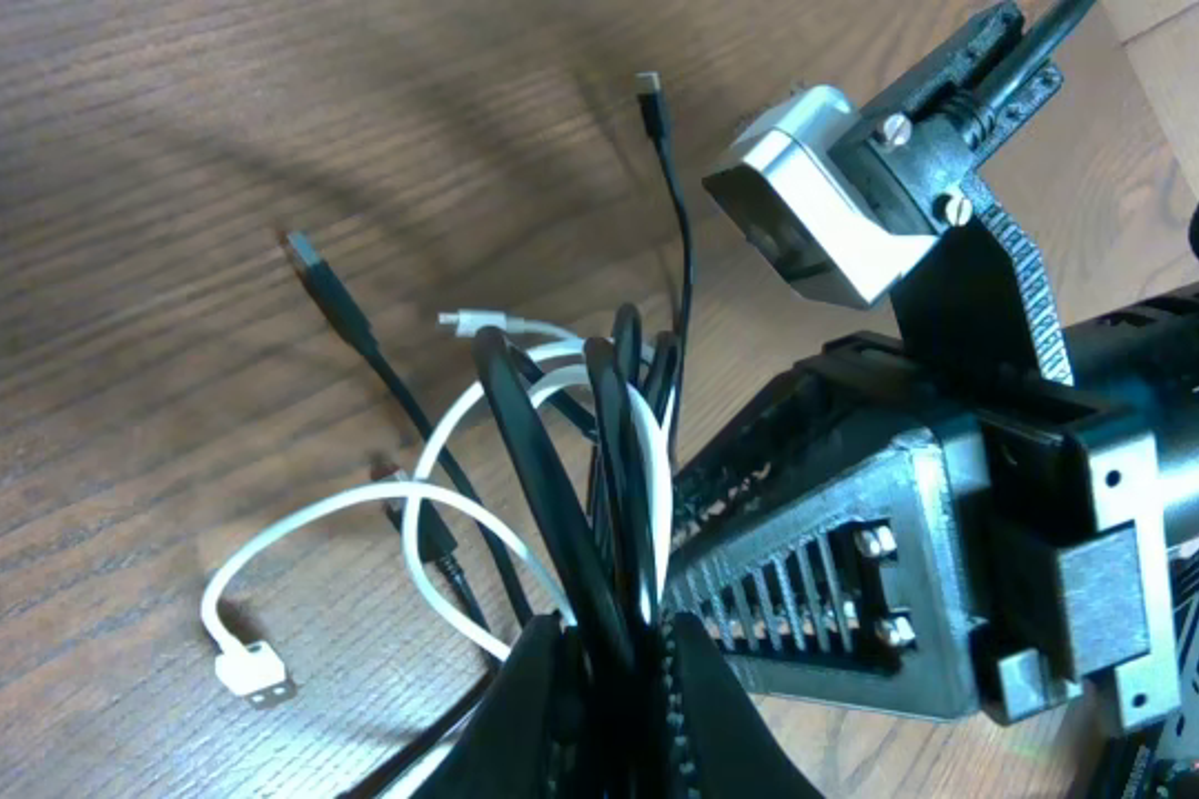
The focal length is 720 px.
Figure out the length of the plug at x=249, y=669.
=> Around 0.8 inches
